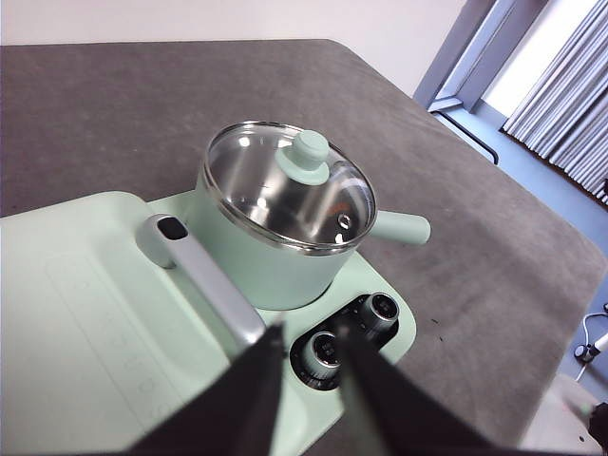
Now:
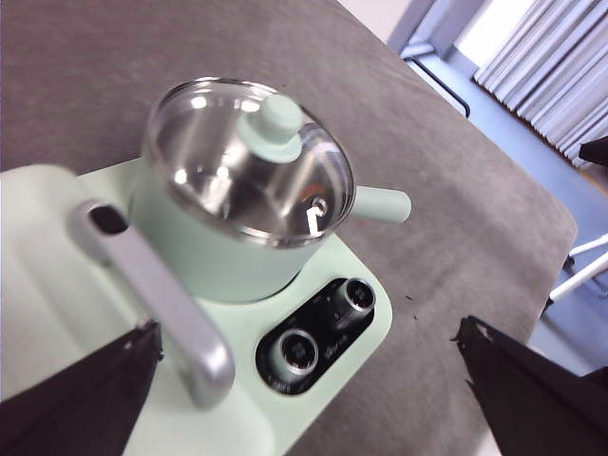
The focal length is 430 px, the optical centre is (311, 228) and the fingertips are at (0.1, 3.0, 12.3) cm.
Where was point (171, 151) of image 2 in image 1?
[221, 182]
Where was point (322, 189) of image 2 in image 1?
[347, 207]
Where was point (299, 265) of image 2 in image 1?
[329, 276]
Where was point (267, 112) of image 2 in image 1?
[300, 143]
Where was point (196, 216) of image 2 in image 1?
[242, 227]
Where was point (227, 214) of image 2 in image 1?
[267, 228]
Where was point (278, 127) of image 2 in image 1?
[309, 154]
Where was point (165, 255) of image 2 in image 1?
[216, 264]
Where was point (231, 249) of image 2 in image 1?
[271, 255]
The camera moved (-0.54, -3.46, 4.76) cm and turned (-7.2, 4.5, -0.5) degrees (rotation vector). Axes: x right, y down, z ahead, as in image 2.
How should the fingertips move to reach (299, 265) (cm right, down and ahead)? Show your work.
In image 1: (329, 276)
Lens distortion: small
Without the rotation = (329, 276) rotated by (7.2, -4.5, 0.5) degrees = (295, 222)
Parallax in y = 222 - 265 = -43 px
Pixels from centre = 222 - 228 = -6 px
Depth = (focal length * move down - pixels from centre * move ahead) / parallax = (430 * (-3.46) - (-6) * 4.76) / (-43) = (-1487.8 - (-28.56)) / (-43) = -1459.24 / (-43) = 33.9 cm
Right of the camera = (x - centre x) * depth / focal length = (299 - 311) * 33.9 / 430 = -0.9 cm
Down from the camera = (y - centre y) * depth / focal length = (265 - 228) * 33.9 / 430 = 2.9 cm
From the fingertips = (right, down, depth) - fingertips = (-0.9, 2.9, 33.9) - (0.1, 3.0, 12.3) = (-1.0, -0.1, 21.6) cm
If I closed now, would that point be between the fingertips? no
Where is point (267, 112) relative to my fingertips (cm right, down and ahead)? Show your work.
In image 1: (300, 143)
Lens distortion: small
Without the rotation = (300, 143) rotated by (7.2, -4.5, 0.5) degrees = (266, 84)
Parallax in y = 84 - 112 = -28 px
Pixels from centre = 84 - 228 = -144 px
Depth = (focal length * move down - pixels from centre * move ahead) / parallax = (430 * (-3.46) - (-144) * 4.76) / (-28) = (-1487.8 - (-685.44)) / (-28) = -802.36 / (-28) = 28.7 cm
Right of the camera = (x - centre x) * depth / focal length = (267 - 311) * 28.7 / 430 = -2.9 cm
Down from the camera = (y - centre y) * depth / focal length = (112 - 228) * 28.7 / 430 = -7.7 cm
From the fingertips = (right, down, depth) - fingertips = (-2.9, -7.7, 28.7) - (0.1, 3.0, 12.3) = (-3.0, -10.7, 16.4) cm
If I closed now, would that point be between the fingertips? no
